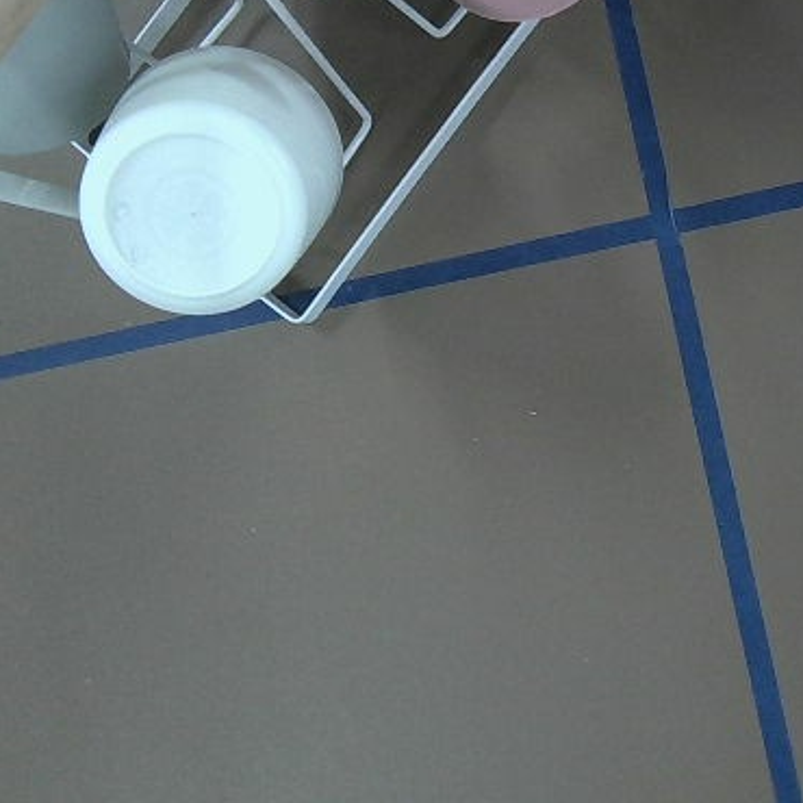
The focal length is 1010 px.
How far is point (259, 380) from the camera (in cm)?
41.8
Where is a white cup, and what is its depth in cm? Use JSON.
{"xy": [218, 161], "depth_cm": 25.6}
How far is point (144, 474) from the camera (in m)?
0.423
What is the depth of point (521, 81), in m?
0.409
